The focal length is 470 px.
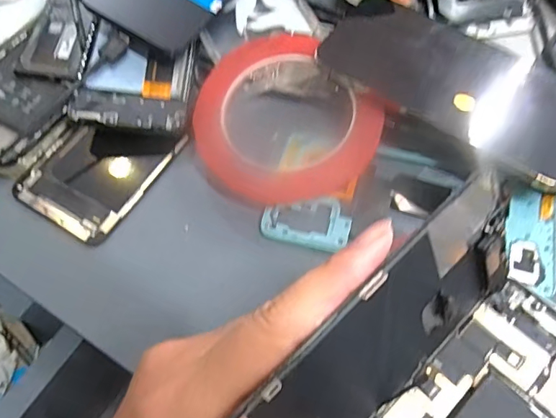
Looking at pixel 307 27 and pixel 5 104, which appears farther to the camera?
pixel 307 27

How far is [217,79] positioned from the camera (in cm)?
29.0

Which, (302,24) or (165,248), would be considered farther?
(302,24)

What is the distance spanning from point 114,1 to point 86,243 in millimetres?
153

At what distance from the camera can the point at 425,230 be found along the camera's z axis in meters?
0.176

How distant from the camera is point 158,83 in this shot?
29.9 centimetres

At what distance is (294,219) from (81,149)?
0.156m

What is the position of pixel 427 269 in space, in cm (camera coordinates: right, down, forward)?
(6.0, 2.4, 18.6)

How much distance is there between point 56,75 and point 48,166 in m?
0.064

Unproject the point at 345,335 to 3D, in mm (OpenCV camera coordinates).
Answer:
(25, 46, 170)

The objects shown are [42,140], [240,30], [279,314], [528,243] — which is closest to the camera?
[279,314]

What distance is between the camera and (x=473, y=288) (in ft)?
0.707

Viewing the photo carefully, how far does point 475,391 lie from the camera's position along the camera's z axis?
208 millimetres

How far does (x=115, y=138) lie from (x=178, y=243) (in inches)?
4.40

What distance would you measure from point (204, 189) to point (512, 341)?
185 millimetres

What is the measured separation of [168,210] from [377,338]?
152mm

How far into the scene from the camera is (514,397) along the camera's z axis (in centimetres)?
20.6

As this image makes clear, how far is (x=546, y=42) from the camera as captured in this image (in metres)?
0.304

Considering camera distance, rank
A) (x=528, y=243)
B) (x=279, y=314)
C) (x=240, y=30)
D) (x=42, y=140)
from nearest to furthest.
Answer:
(x=279, y=314) → (x=528, y=243) → (x=42, y=140) → (x=240, y=30)

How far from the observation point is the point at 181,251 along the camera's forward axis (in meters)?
0.269

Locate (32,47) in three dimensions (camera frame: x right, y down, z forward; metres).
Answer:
(-0.170, -0.112, 0.322)

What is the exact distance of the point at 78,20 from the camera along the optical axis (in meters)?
0.328

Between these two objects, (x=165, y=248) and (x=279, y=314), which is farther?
(x=165, y=248)
